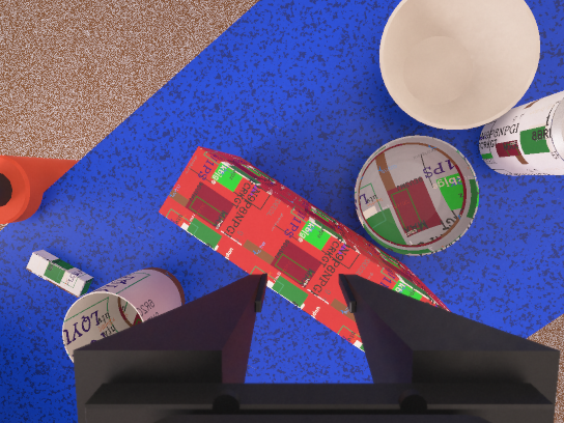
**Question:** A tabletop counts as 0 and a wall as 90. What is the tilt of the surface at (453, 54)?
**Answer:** 0 degrees.

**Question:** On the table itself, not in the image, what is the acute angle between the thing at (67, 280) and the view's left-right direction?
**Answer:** 26 degrees.

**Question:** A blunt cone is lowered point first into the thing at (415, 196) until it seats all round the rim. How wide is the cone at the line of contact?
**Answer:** 12.6 cm.

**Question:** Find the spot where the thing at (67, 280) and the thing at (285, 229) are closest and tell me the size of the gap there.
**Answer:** 19.6 cm.

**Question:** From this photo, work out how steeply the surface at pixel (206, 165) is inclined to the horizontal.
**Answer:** 0 degrees.

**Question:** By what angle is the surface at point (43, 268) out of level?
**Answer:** 0 degrees.

